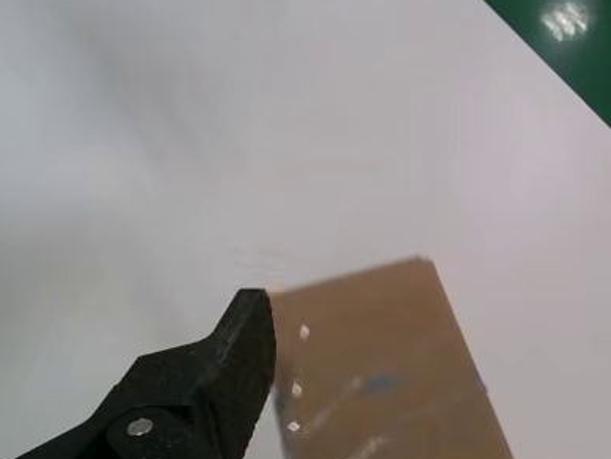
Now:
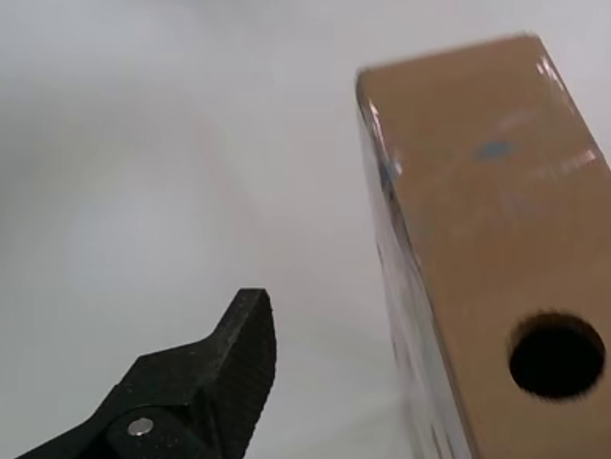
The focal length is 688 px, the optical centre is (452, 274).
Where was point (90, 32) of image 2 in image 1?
[38, 155]
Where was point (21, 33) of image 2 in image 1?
out of view
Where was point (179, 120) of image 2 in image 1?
[120, 244]
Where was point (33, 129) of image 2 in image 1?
out of view
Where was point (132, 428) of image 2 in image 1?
on the gripper
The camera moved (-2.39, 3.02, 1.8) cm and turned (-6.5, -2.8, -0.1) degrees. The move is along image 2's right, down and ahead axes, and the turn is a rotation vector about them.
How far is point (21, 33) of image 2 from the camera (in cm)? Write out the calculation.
Match in image 1: out of view, so can't triangulate
Depth ≈ 53.6 cm
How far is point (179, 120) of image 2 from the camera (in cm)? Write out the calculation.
Match in image 1: (120, 244)
Lens distortion: small
With the camera's turn undone = (120, 244) rotated by (6.5, 2.8, 0.1) degrees = (157, 166)
Disparity in y = 166 - 120 = 46 px
Pixels from centre = 166 - 274 = -108 px
Depth = (focal length · move down - pixels from centre · move ahead) / disparity = (688 · 3.02 - (-108) · 1.8) / 46 = (2077.76 - (-194.4)) / 46 = 2272.16 / 46 = 49.4 cm
